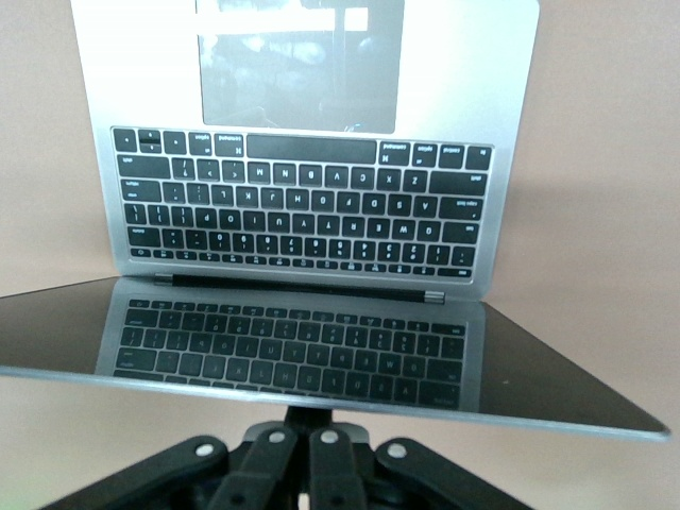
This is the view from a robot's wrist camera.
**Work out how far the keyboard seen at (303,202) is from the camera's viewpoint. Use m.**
Its depth is about 0.306 metres.

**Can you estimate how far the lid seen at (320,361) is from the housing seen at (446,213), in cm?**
roughly 17.9 centimetres

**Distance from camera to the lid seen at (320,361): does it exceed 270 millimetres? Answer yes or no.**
no

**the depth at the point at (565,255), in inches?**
It's 12.5 inches away.

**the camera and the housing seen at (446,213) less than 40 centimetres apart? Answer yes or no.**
yes

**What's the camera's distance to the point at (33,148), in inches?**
The depth is 12.2 inches.

